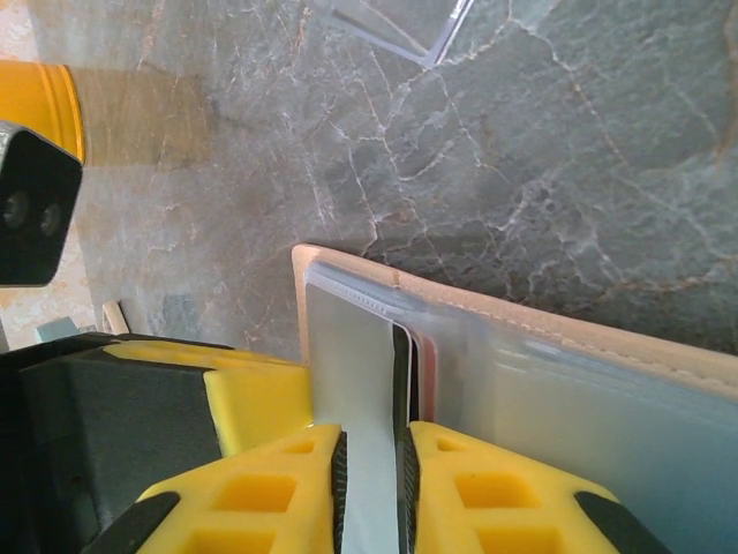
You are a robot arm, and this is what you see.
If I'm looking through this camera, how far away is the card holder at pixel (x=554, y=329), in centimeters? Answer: 8.5 cm.
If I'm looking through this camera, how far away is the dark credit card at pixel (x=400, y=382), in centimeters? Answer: 11.4 cm.
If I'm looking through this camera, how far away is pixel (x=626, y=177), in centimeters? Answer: 7.3 cm.
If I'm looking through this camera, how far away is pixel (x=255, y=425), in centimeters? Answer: 12.6 cm.
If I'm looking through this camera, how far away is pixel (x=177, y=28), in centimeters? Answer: 19.9 cm.
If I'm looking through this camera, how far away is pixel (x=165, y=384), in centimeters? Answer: 11.6 cm.
